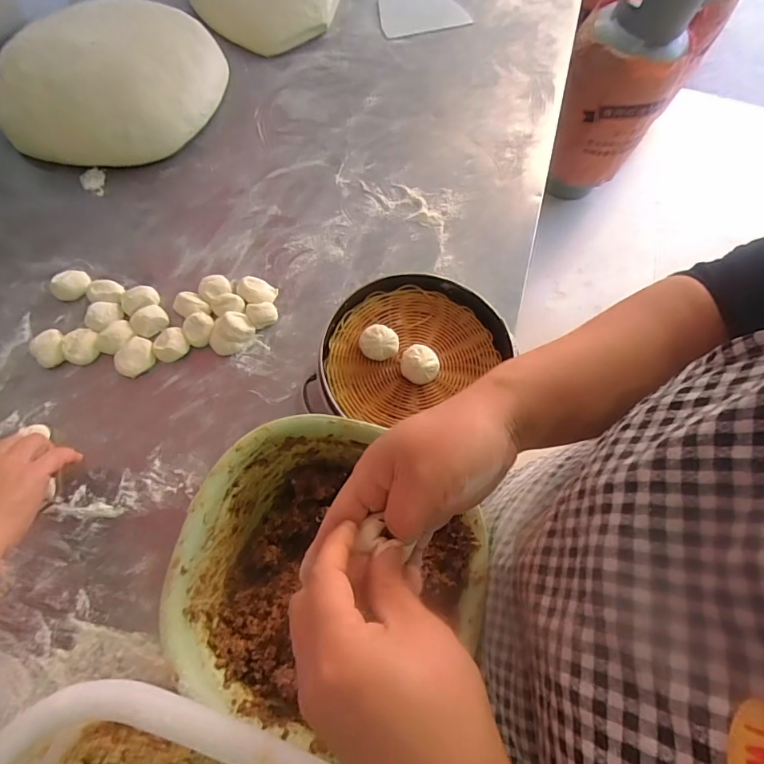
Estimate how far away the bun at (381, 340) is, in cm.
44.7
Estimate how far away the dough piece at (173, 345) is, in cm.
50.1
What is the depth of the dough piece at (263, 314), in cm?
52.1
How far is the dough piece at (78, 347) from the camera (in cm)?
49.5
